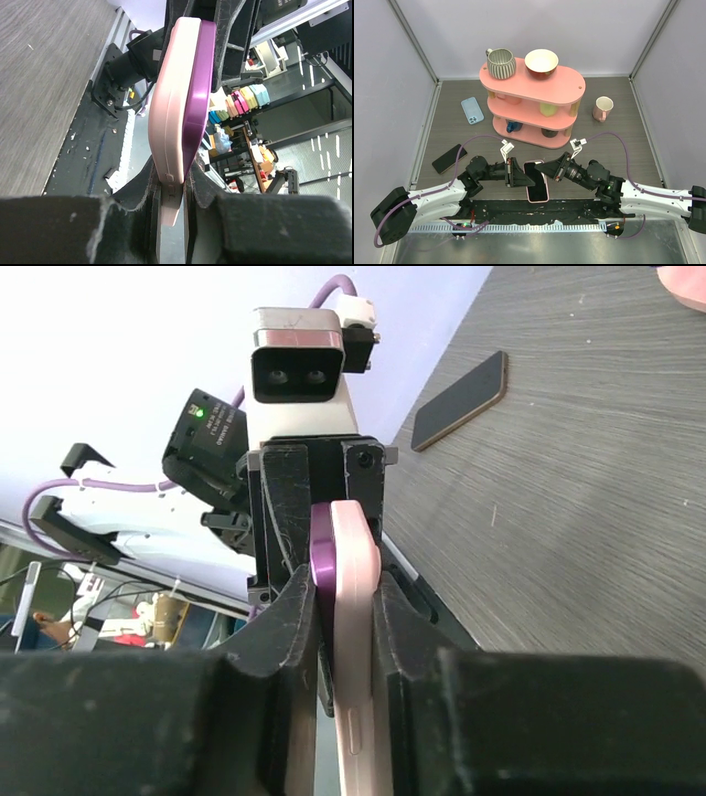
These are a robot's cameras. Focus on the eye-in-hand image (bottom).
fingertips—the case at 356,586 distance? 35 millimeters
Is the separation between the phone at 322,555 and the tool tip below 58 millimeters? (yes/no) yes
